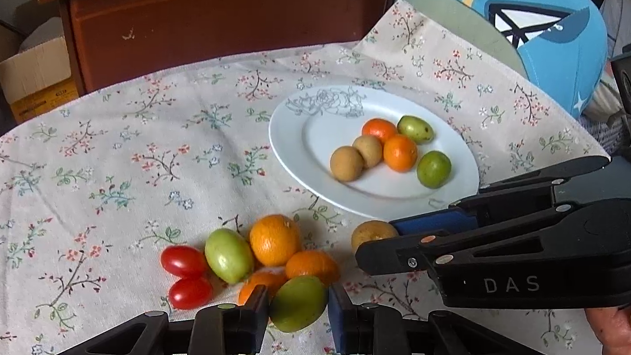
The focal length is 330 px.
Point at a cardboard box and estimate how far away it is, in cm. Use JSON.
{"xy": [35, 79], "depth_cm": 34.0}
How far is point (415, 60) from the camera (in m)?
0.428
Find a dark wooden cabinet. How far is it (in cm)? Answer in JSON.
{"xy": [229, 25], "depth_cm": 35.1}
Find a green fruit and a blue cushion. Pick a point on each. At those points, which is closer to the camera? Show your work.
Green fruit: at (297, 302), depth ~ 14.7 cm
Blue cushion: at (522, 3), depth ~ 26.7 cm
Comparison: 14.7 < 26.7
Answer: green fruit
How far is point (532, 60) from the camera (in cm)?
28.7
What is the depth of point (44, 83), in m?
0.354
